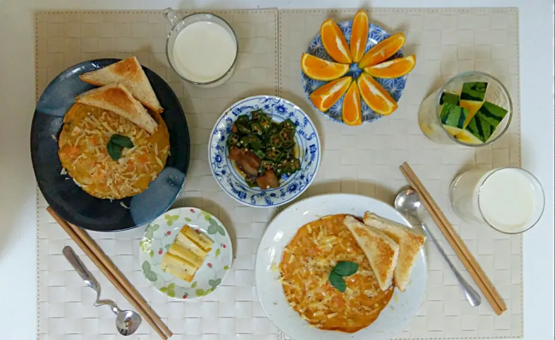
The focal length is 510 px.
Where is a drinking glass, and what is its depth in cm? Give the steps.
Location: (499, 198)
Endpoints: (449, 191), (544, 204)
Apparent size = sqrt((544 - 449)^2 + (204 - 191)^2) = 96 px
Actual size ≈ 11.7 cm
Depth = focal length * actual size / apparent size = 510 * 11.7 / 96 = 62.2 cm
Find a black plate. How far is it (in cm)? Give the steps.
Location: (76, 195)
Endpoints: (36, 106), (168, 206)
Apparent size = sqrt((168 - 36)^2 + (206 - 106)^2) = 166 px
Actual size ≈ 19.6 cm
Depth = focal length * actual size / apparent size = 510 * 19.6 / 166 = 60.2 cm
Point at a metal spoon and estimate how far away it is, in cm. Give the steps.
Location: (410, 212)
Endpoints: (400, 192), (478, 304)
Apparent size = sqrt((478 - 400)^2 + (304 - 192)^2) = 136 px
Actual size ≈ 17.5 cm
Depth = focal length * actual size / apparent size = 510 * 17.5 / 136 = 65.6 cm
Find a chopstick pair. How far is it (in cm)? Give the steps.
Location: (455, 242)
Endpoints: (403, 164), (502, 312)
Apparent size = sqrt((502 - 403)^2 + (312 - 164)^2) = 178 px
Actual size ≈ 22.8 cm
Depth = focal length * actual size / apparent size = 510 * 22.8 / 178 = 65.3 cm
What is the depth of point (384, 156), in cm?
66.2
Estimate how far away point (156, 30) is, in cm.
65.9
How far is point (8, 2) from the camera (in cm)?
65.5
